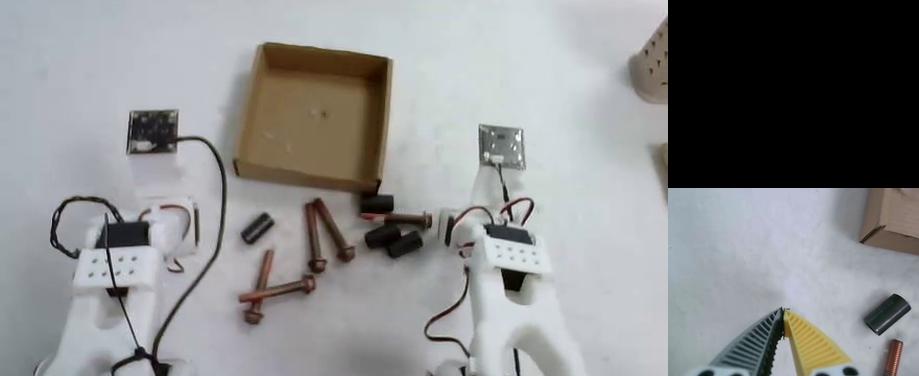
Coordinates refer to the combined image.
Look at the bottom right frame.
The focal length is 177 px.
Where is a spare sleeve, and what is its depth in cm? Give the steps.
Location: (886, 314)
Endpoints: (870, 327), (904, 299)
Apparent size = √((904 − 870)² + (327 − 299)²) = 44 px
Physical size ≈ 3.5 cm
Depth = focal length × physical size ÷ apparent size = 177 × 3.5 ÷ 44 = 14.1 cm
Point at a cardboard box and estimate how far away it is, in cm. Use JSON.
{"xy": [887, 231], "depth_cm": 11.7}
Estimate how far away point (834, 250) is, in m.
0.161
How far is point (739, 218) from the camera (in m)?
0.168
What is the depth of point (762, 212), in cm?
16.7
